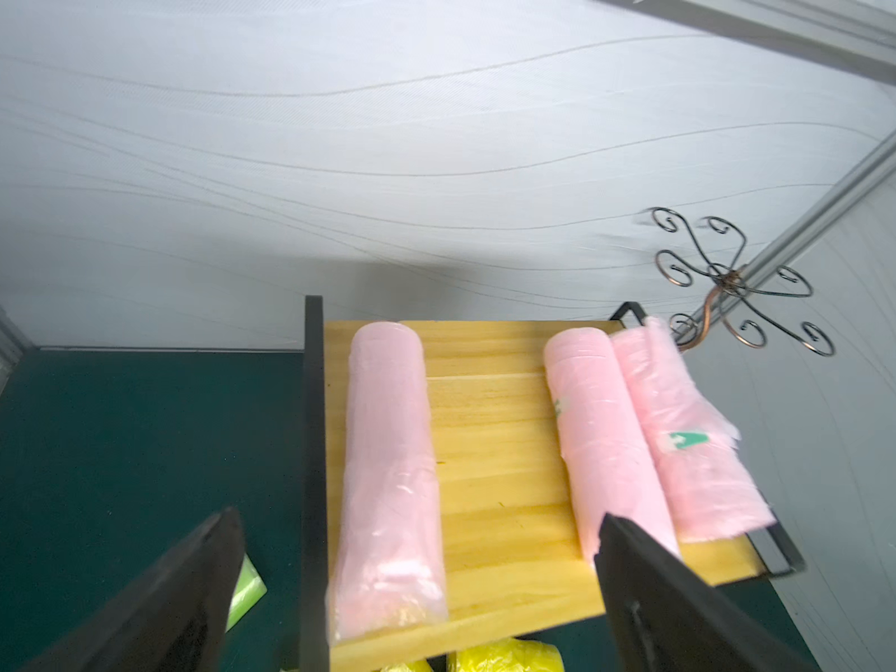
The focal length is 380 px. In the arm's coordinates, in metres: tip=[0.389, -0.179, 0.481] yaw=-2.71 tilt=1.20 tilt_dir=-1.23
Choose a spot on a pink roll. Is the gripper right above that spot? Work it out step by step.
Pink roll: pixel (615, 486)
Going straight down, the gripper lands at: (377, 598)
Error right in the image ≈ 0.131 m
Error up in the image ≈ 0.052 m
Image right, in the arm's axes = (cos(yaw), sin(yaw)) = (cos(-2.71), sin(-2.71)) = (-0.908, -0.418)
Image up, in the arm's axes = (-sin(yaw), cos(yaw)) = (0.418, -0.908)
Move = error right × image right + error up × image up = 0.131 × (-0.908, -0.418) + 0.052 × (0.418, -0.908) = (-0.097, -0.102) m
Goal = tip + move = (0.389, -0.179) + (-0.097, -0.102) = (0.292, -0.281) m
Length of the move = √((-0.097)² + (-0.102)²) = 0.141 m
Lined up (within 0.02 m)? 0.141 ≥ 0.02, so no
